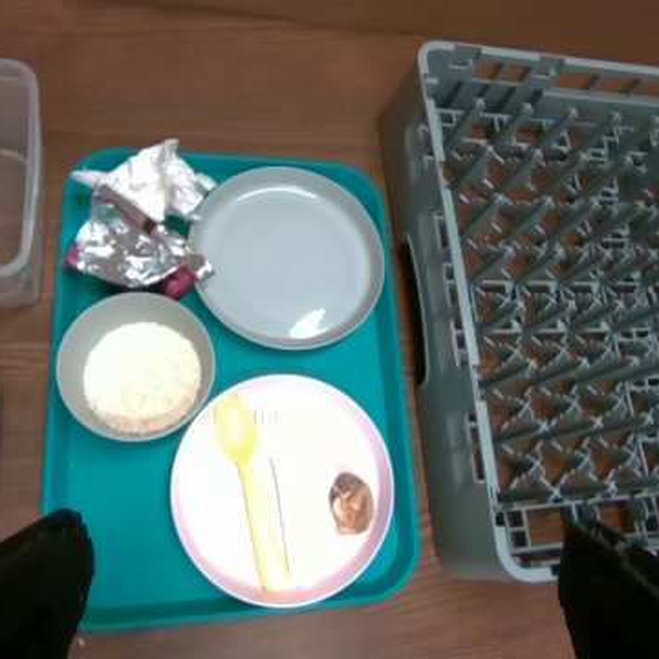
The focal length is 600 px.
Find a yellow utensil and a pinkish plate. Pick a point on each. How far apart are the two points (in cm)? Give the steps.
Yellow utensil: pixel (249, 498), depth ≈ 49.4 cm
Pinkish plate: pixel (312, 449), depth ≈ 52.1 cm
Offset across the image ≈ 6.2 cm
Depth offset = 52.1 − 49.4 = 2.7 cm
Straight-line distance = √(offset across the image² + depth offset²) = √(6.2² + 2.7²) = 6.8 cm
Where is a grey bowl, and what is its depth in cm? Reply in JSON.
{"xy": [134, 368], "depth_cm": 50.2}
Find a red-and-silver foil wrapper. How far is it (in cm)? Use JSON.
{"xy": [127, 251], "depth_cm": 50.7}
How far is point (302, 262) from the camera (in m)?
0.577
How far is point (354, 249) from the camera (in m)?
0.594
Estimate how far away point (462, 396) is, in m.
0.489
